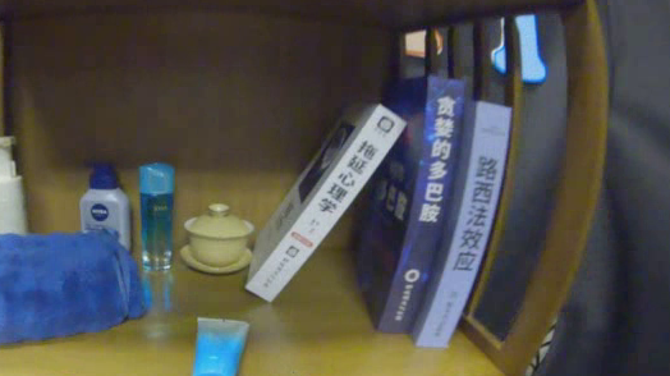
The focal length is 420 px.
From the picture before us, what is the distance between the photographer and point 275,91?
1.782 ft

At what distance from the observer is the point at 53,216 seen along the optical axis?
1.563 ft

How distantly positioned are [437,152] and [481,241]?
93mm

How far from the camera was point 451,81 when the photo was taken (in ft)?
1.136

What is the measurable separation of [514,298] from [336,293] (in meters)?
0.679

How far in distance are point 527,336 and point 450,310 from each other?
8.3 cm

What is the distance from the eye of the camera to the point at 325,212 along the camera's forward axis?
1.342 feet

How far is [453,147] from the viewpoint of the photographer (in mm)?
358

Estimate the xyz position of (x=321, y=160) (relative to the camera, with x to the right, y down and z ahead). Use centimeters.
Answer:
(-1.5, -3.6, 49.0)

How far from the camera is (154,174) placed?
0.429 metres

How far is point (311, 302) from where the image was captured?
17.36 inches

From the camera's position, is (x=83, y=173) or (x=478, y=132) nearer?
(x=478, y=132)

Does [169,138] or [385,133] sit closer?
[385,133]

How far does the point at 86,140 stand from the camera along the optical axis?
472 mm

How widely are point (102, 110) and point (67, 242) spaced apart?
22.1 centimetres

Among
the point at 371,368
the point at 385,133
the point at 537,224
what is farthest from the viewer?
the point at 537,224

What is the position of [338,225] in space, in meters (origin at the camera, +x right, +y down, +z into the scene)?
(0.006, 0.062, 0.615)
